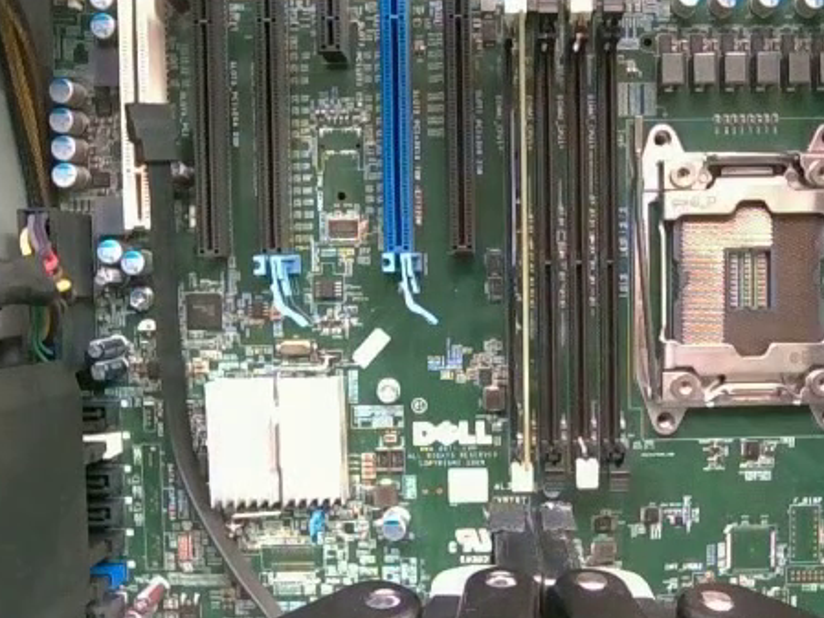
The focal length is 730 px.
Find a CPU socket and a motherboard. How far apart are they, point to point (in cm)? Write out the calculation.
CPU socket: at (749, 237), depth ≈ 23.7 cm
Motherboard: at (545, 237), depth ≈ 23.7 cm
Gap in the image plane ≈ 6.7 cm
Depth gap = 23.7 - 23.7 = 0.0 cm
Distance = √(gap in the image plane² + depth gap²) = √(6.7² + 0.0²) = 6.7 cm
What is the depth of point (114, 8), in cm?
23.0
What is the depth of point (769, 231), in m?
0.237
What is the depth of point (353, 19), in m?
0.237
